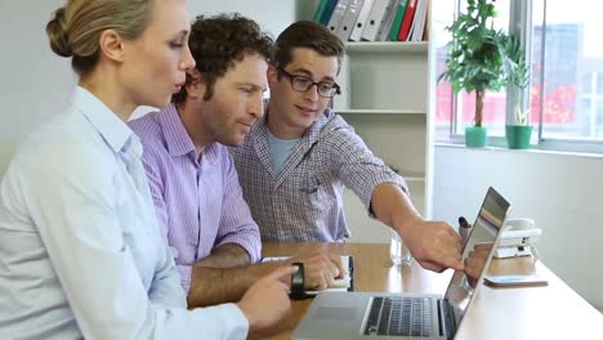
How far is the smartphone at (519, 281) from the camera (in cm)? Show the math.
Edge pixels: (483, 281), (547, 281)
Real size parallel to the image plane ≈ 16.4 cm
Size in pixels = 547 - 483 = 64 px
Focal length ≈ 660 px
Distance = focal length · real size / size in pixels = 660 · 16.4 / 64 = 169.1 cm
